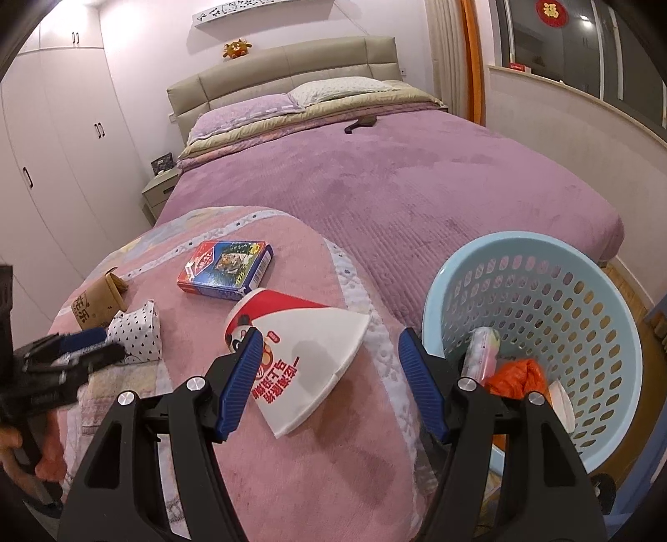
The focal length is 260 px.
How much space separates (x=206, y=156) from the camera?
3.954ft

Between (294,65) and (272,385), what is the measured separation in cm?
210.4

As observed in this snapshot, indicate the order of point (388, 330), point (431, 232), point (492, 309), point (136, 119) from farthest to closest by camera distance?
point (136, 119), point (431, 232), point (492, 309), point (388, 330)

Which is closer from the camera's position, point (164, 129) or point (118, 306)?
point (118, 306)

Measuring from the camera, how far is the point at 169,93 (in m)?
1.302

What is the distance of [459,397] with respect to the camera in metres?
0.069

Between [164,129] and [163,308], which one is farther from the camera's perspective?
[164,129]

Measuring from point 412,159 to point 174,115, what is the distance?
77.84 inches

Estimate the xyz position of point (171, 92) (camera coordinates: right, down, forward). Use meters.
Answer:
(-1.224, -1.350, 1.302)

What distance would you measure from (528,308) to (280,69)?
2060 mm

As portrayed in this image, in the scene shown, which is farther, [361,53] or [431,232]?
[361,53]

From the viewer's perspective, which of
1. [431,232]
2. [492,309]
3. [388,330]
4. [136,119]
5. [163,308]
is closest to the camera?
[388,330]

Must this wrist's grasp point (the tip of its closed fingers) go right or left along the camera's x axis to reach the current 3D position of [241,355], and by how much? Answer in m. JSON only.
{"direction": "left", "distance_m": 0.037}

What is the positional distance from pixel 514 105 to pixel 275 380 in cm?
217.9

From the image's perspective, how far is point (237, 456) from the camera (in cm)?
12.6

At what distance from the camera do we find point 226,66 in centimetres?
133.5

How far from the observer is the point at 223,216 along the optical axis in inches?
12.18

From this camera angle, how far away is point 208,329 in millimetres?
198

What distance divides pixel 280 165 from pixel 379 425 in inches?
38.65

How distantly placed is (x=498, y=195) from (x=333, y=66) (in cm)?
174.0

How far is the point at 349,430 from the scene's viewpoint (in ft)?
0.432

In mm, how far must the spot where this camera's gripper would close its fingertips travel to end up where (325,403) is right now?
49

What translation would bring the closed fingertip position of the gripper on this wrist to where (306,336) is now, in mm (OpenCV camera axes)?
(-16, 1, 15)

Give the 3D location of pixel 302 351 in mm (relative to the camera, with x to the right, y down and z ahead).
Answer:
(-17, 46, 140)

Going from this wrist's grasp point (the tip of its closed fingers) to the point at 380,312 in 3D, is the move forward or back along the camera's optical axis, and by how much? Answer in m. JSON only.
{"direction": "forward", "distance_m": 0.063}

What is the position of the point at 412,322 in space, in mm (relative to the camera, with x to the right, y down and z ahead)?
(123, 80, 383)

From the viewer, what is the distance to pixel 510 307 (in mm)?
298
